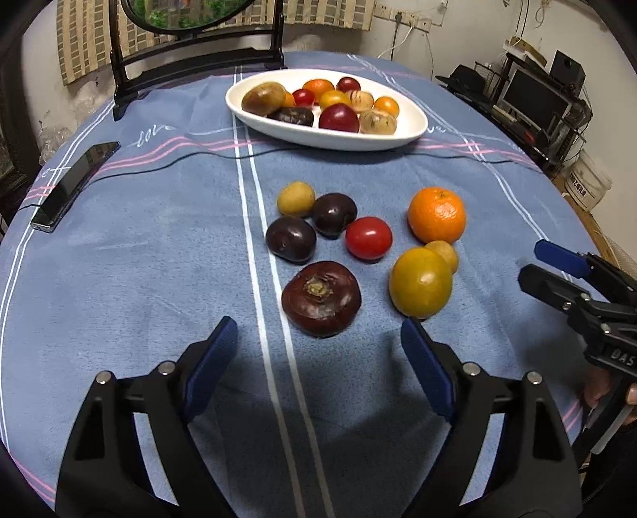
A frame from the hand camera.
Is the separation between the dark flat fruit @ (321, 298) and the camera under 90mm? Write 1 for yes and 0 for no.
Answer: 0
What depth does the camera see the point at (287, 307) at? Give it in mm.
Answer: 124mm
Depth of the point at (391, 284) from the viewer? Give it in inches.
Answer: 5.3in
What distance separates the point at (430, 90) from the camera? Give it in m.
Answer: 0.417m
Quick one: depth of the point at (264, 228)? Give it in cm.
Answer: 16.8cm
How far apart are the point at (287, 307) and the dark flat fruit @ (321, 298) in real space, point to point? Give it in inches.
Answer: 0.7in
